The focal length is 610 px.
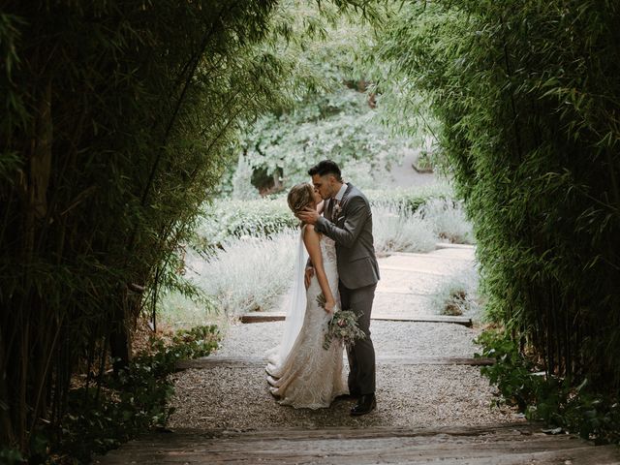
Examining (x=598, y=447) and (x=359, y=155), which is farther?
(x=359, y=155)

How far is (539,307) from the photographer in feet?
13.3

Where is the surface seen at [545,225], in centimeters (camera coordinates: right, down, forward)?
(120, -4, 312)

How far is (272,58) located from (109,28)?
1949 mm

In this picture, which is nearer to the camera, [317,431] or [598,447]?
[598,447]

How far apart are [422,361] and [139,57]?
10.2 ft

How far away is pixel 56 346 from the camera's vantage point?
267 centimetres

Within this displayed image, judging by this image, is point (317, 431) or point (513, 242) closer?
point (317, 431)

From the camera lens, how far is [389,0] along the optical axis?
4.89 meters

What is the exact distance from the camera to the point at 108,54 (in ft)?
7.34

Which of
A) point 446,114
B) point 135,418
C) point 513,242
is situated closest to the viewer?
point 135,418

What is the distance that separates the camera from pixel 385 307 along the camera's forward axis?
22.5ft

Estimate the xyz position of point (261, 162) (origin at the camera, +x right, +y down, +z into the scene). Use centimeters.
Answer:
(-110, -157, 1373)

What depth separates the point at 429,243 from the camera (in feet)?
32.8

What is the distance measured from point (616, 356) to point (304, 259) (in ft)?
5.79

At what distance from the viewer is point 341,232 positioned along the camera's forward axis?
3328mm

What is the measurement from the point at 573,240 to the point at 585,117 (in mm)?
687

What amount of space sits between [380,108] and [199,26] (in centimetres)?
334

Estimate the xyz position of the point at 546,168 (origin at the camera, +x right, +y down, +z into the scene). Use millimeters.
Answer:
(1218, -331, 3150)

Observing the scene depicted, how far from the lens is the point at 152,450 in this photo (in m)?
2.61

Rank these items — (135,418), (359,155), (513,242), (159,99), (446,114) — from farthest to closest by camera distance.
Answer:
(359,155) → (446,114) → (513,242) → (135,418) → (159,99)

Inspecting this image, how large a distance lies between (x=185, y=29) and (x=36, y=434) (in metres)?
1.81

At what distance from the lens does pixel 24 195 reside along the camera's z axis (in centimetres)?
217
